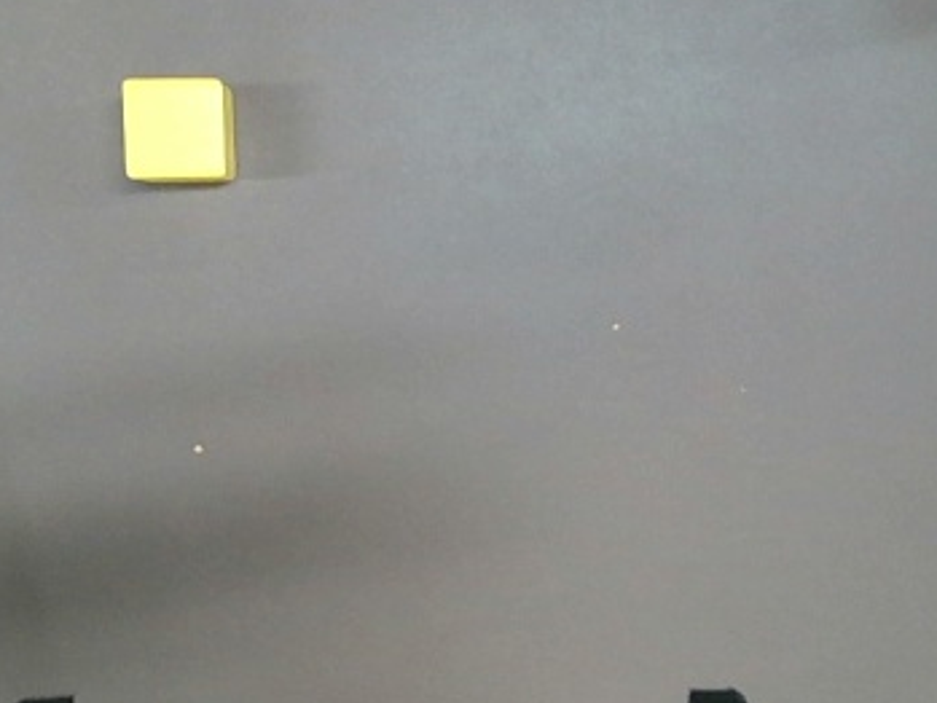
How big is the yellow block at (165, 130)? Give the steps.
True size ~ 5.4 cm
Edge pixels: (124, 130), (232, 130)
Size in the image = 232 - 124 = 108 px
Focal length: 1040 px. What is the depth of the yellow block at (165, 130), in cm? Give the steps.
Distance = focal length * true size / size in the image = 1040 * 5.4 / 108 = 52.0 cm
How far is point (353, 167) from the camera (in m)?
0.57
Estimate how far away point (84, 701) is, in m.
0.61
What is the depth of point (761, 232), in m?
0.58
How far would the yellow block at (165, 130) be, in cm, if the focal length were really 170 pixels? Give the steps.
Distance = focal length * true size / size in the image = 170 * 5.4 / 108 = 8.5 cm
